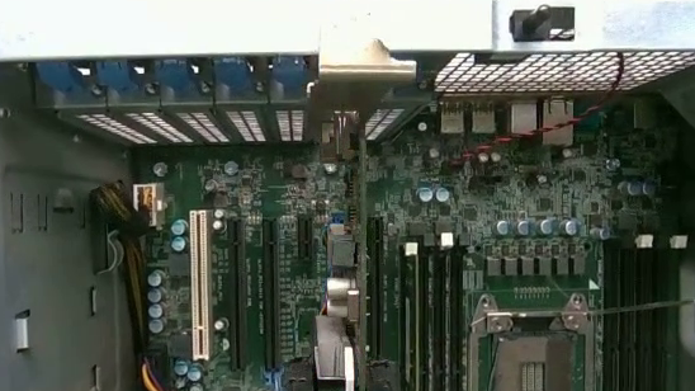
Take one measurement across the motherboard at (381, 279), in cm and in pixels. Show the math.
Actual span ≈ 30.9 cm
Edge pixels: (147, 279), (671, 279)
Span in the image = 671 - 147 = 524 px
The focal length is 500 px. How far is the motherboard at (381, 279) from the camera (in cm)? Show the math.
Distance from the camera = focal length * actual span / span in the image = 500 * 30.9 / 524 = 29.5 cm
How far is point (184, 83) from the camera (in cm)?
17.7
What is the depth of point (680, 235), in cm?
27.9
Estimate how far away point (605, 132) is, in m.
0.295
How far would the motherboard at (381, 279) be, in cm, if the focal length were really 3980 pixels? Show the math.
Distance from the camera = focal length * actual span / span in the image = 3980 * 30.9 / 524 = 234.7 cm
